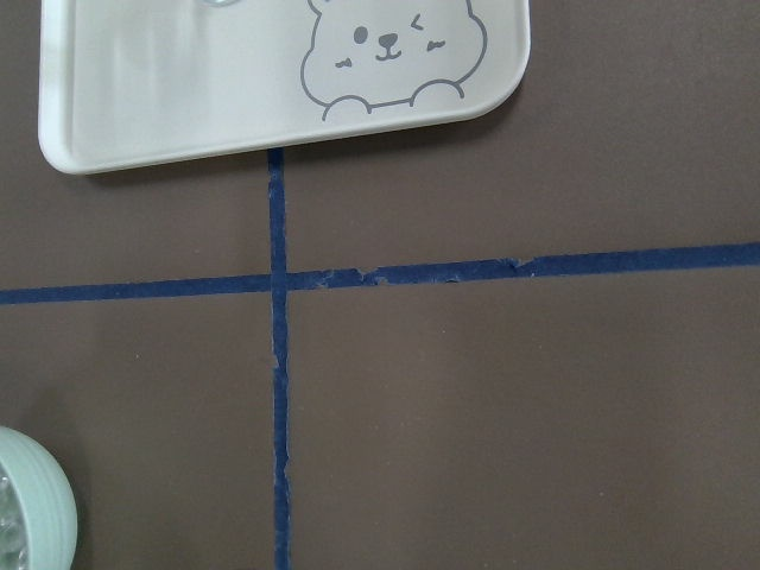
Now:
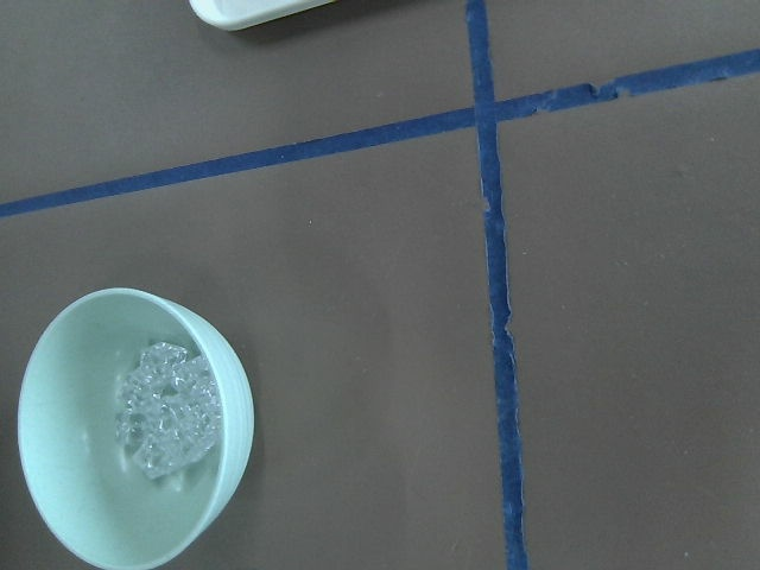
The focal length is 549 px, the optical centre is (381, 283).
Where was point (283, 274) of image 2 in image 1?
[113, 400]
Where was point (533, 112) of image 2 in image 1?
[315, 286]
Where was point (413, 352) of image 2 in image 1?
[213, 482]
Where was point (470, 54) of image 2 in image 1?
[270, 227]
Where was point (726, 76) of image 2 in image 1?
[457, 280]
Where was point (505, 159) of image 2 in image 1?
[291, 324]
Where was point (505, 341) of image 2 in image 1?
[283, 482]
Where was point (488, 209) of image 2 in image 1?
[277, 366]
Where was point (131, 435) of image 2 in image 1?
out of view
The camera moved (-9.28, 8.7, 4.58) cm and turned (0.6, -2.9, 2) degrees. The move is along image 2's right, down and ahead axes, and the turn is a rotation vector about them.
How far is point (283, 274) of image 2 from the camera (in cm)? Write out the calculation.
Same point in image 1: (113, 400)
Lens distortion: small
With the camera's turn undone = (113, 400) rotated by (-0.6, 2.9, -2) degrees = (150, 412)
Disparity in y = 412 - 274 = 138 px
Pixels from centre = 412 - 283 = 129 px
Depth = (focal length · move down - pixels from centre · move ahead) / disparity = (549 · 8.7 - 129 · 4.58) / 138 = (4776.3 - 590.82) / 138 = 4185.48 / 138 = 30.3 cm
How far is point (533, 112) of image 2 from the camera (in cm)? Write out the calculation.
Same point in image 1: (315, 286)
Lens distortion: small
With the camera's turn undone = (315, 286) rotated by (-0.6, 2.9, -2) degrees = (343, 294)
Disparity in x = 343 - 533 = -190 px
Pixels from centre = 343 - 381 = -38 px
Depth = (focal length · move right - pixels from centre · move ahead) / disparity = (549 · (-9.28) - (-38) · 4.58) / (-190) = (-5094.72 - (-174.04)) / (-190) = -4920.68 / (-190) = 25.9 cm
